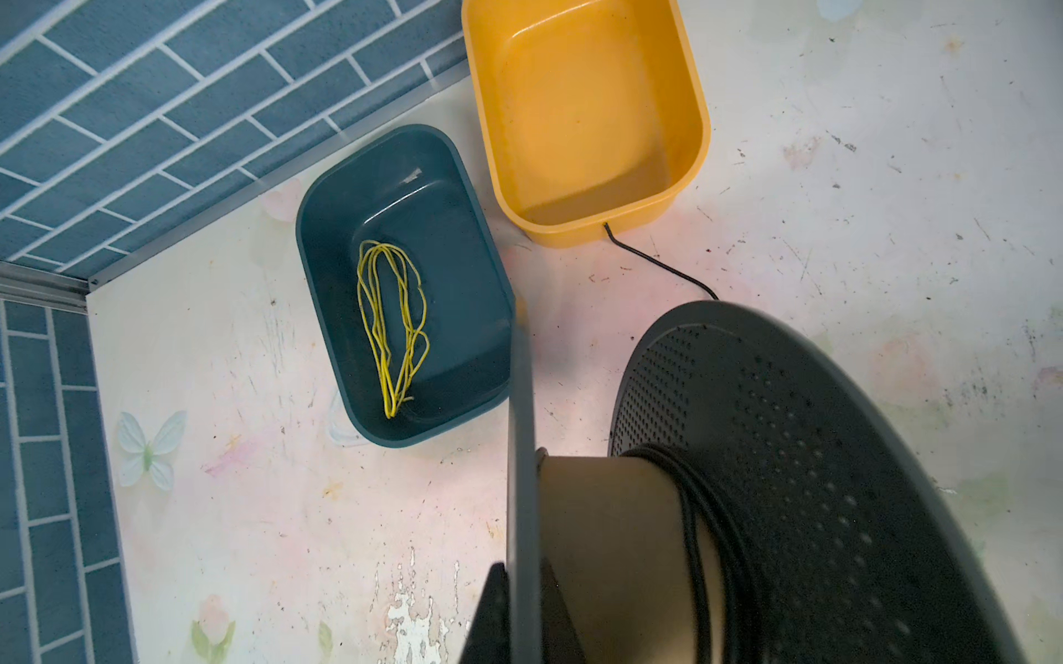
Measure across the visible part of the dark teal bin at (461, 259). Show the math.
Physical span: about 16.8 cm
Edge pixels: (317, 317), (497, 253)
Apparent span = sqrt((497 - 317)^2 + (317 - 253)^2) = 191 px
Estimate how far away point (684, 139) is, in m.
0.30
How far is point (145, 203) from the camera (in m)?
0.45
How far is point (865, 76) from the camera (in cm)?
30.8
